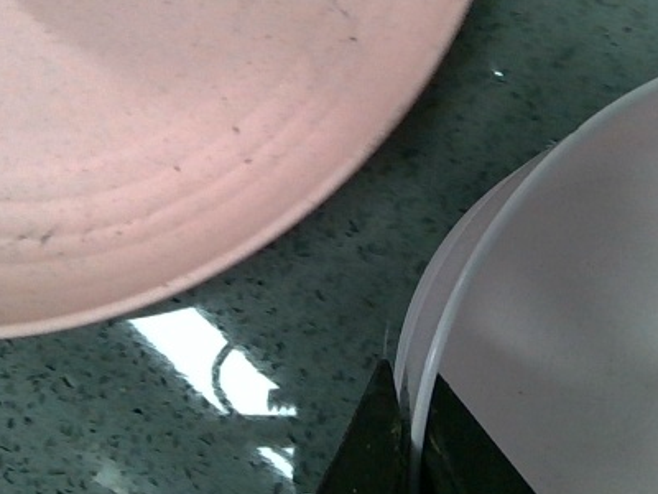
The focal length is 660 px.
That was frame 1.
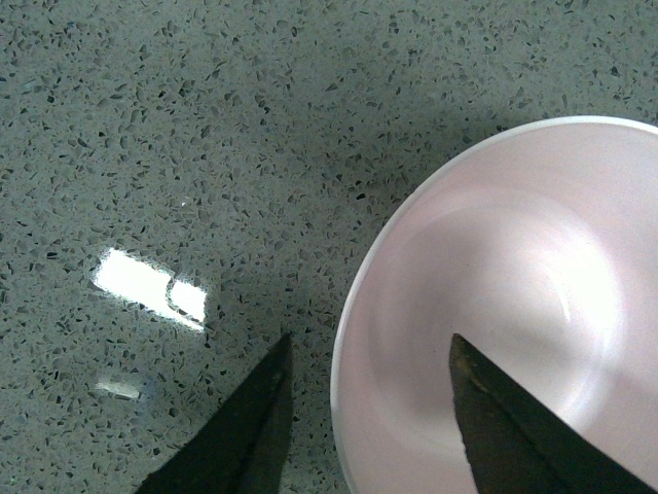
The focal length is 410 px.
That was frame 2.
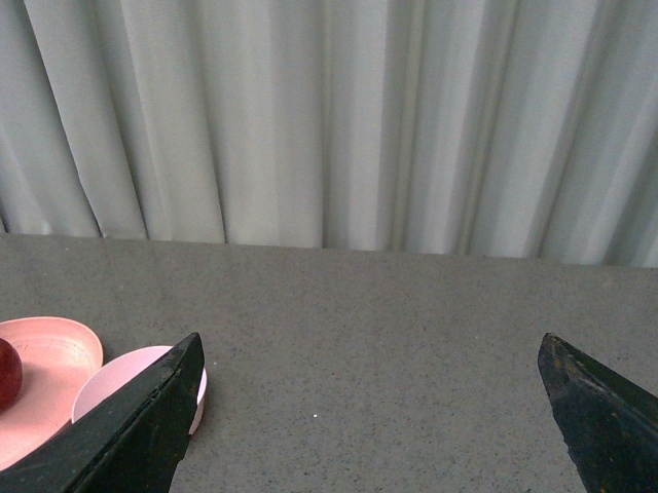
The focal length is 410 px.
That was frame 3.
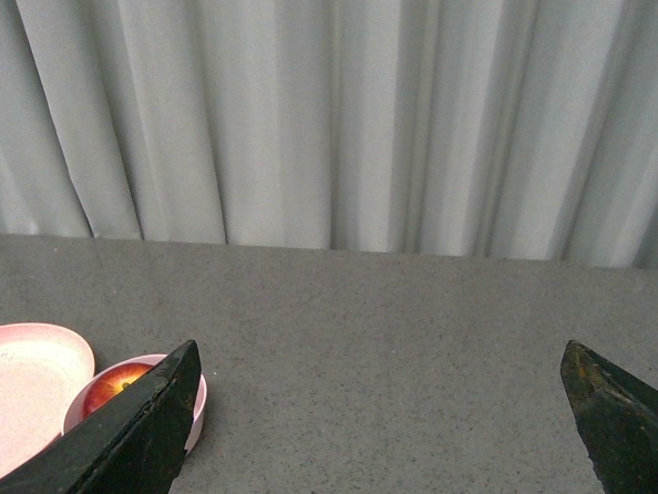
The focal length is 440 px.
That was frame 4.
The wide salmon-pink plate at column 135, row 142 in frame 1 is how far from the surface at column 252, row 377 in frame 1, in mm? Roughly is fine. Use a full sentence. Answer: A straight line from the surface at column 252, row 377 in frame 1 to the wide salmon-pink plate at column 135, row 142 in frame 1 would be 64 mm long.
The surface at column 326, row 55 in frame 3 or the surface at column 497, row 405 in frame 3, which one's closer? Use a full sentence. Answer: Looking at the surface at column 497, row 405 in frame 3 and the surface at column 326, row 55 in frame 3, what sits nearer the lens is the surface at column 497, row 405 in frame 3.
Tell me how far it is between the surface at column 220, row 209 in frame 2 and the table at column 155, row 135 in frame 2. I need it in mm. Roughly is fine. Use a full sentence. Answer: Measured in 3D, the distance from the surface at column 220, row 209 in frame 2 to the table at column 155, row 135 in frame 2 is 29 mm.
